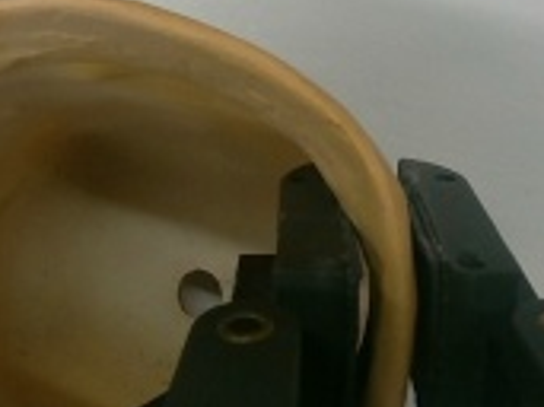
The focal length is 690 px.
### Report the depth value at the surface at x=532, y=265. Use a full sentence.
Looking through the camera, the surface at x=532, y=265 is about 13.9 cm away.

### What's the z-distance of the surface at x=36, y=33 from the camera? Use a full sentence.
Seen from the camera, the surface at x=36, y=33 lies at a depth of 9.9 cm.

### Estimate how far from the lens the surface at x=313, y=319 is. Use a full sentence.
Measured from the camera, the surface at x=313, y=319 is 7.7 cm away.

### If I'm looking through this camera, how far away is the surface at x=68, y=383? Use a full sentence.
The distance from the camera to the surface at x=68, y=383 is 14.5 cm.

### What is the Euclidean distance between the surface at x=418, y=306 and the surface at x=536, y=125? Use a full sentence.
From the surface at x=418, y=306 to the surface at x=536, y=125 it is 7.4 cm.

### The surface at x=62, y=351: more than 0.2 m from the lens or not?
No.

